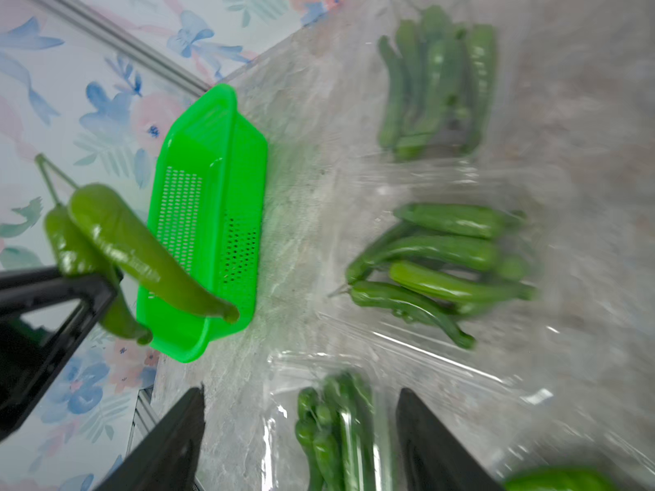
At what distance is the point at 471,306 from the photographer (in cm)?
21.3

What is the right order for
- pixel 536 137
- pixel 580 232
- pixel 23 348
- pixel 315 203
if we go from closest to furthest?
pixel 23 348 < pixel 580 232 < pixel 536 137 < pixel 315 203

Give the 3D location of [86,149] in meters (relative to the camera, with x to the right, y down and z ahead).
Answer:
(-0.503, -0.186, 0.533)

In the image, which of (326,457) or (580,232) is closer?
(580,232)

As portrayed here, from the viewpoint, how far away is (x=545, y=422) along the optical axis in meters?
0.20

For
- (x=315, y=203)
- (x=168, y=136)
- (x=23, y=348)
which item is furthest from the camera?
(x=168, y=136)

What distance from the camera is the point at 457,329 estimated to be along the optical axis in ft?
0.72

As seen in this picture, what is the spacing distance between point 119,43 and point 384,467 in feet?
2.77

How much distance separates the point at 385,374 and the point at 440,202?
165 mm

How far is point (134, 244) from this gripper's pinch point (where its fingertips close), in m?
0.10

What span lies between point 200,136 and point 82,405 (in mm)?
589

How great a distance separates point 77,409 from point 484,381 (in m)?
0.76

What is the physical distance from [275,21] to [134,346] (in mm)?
707

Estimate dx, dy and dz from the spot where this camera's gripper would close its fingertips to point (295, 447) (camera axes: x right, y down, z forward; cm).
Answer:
(-3.2, 17.6, 23.4)

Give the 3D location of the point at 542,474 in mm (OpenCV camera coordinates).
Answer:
(136, 137, 189)

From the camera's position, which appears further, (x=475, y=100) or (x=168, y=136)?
(x=168, y=136)

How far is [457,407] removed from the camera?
23.7 cm

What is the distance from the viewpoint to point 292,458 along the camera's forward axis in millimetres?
328

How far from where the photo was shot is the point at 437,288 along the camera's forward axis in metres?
0.22

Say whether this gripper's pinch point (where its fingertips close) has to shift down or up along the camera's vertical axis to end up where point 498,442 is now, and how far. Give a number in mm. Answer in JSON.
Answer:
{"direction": "down", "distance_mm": 88}

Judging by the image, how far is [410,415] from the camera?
84 millimetres

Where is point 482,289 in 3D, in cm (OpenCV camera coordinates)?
(10.9, 2.9, 20.7)

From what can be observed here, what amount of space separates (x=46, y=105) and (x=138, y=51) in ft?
0.72

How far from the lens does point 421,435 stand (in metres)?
0.08

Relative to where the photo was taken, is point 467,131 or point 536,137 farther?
point 536,137

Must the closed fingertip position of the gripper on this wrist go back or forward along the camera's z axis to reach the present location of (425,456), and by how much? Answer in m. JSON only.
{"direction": "back", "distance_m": 0.020}

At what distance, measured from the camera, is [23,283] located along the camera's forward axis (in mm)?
129
